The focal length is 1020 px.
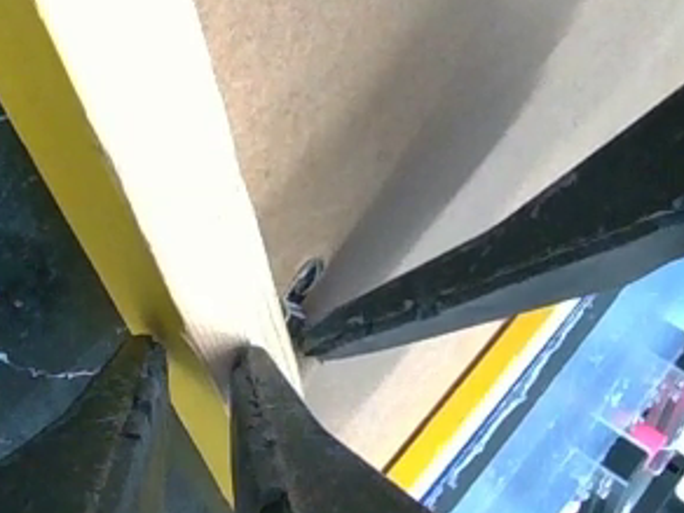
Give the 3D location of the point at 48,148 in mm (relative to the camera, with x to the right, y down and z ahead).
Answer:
(-33, -12, 111)

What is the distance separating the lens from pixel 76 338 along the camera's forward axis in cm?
14.5

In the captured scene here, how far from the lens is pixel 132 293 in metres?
0.137

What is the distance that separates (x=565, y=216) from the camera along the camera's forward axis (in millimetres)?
153

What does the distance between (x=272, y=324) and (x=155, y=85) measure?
0.055 m

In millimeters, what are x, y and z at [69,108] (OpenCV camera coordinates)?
(-27, -15, 98)

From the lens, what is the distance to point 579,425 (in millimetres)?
619

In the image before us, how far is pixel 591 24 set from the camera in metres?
0.224

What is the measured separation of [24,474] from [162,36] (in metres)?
0.044

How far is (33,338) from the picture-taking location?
0.451ft

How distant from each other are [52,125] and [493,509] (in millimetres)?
463

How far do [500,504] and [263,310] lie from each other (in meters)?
0.422

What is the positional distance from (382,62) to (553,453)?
1.526ft

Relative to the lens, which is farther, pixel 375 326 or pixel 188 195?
pixel 375 326

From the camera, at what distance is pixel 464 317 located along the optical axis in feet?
0.560

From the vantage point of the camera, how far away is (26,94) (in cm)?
10.2

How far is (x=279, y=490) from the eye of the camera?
89mm

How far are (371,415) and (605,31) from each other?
0.102 metres

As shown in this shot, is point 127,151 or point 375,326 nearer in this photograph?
point 127,151

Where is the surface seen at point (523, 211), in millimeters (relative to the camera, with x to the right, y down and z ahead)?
(26, -7, 156)
